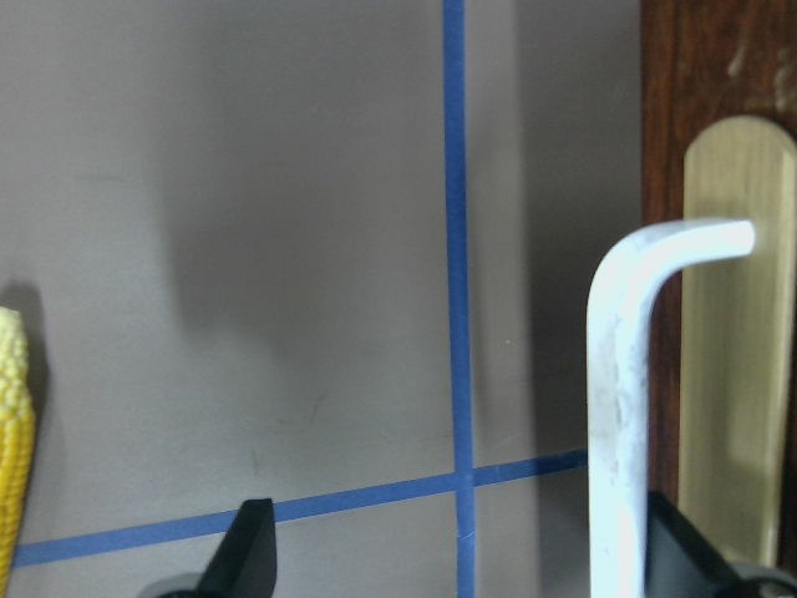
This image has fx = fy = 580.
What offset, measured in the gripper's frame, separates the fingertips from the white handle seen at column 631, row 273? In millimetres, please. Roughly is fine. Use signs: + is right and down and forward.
(37, -67, -28)
